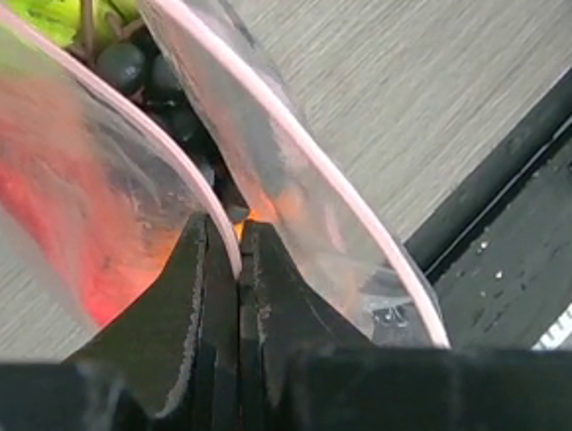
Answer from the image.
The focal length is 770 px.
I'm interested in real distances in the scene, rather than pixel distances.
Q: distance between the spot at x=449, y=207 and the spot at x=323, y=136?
11.5 centimetres
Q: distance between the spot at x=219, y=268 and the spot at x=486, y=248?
45.0 centimetres
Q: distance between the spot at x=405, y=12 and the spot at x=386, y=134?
7.5 centimetres
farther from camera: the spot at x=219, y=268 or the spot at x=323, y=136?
The spot at x=323, y=136
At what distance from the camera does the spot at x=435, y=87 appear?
48.3 centimetres
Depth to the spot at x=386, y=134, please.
47.6 centimetres
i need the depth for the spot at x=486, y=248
54.0 centimetres
